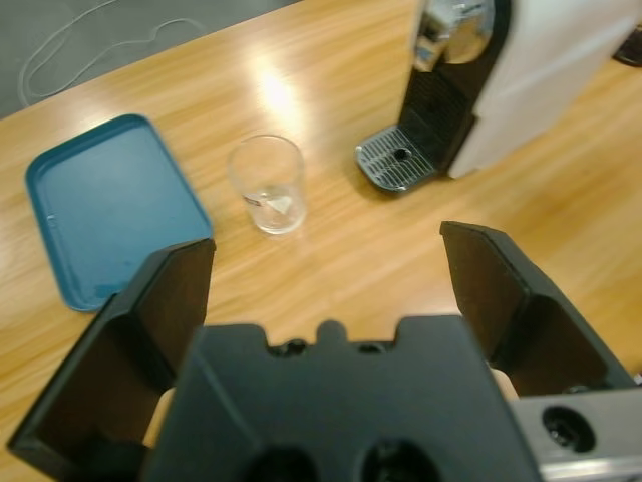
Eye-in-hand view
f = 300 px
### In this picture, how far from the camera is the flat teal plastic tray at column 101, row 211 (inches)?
Approximately 14.0 in.

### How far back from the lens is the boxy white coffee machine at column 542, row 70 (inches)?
Approximately 10.1 in.

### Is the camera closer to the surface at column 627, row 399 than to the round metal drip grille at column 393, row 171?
Yes.

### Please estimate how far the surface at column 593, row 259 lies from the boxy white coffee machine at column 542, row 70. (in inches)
Approximately 8.5 in.

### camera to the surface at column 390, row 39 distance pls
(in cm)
Approximately 46.9 cm.

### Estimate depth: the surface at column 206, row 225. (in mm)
Approximately 348 mm.

